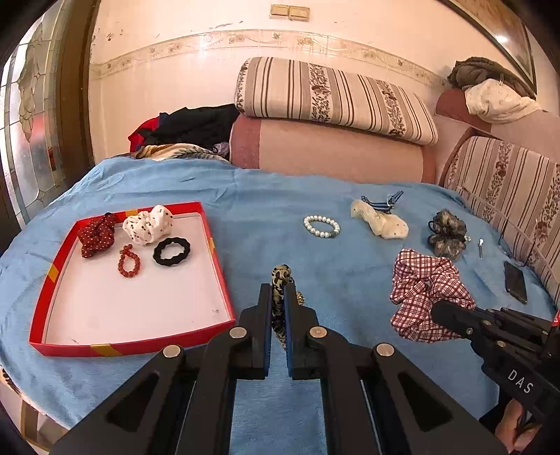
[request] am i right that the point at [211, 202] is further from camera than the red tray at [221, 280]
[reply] yes
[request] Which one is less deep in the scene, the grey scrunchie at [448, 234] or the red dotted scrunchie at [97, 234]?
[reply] the red dotted scrunchie
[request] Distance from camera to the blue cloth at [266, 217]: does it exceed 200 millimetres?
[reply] yes
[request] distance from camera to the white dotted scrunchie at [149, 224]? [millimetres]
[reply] 268 millimetres
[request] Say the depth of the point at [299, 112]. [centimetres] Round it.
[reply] 58 centimetres
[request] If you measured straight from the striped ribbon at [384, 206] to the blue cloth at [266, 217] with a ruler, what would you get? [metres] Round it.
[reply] 0.25 metres
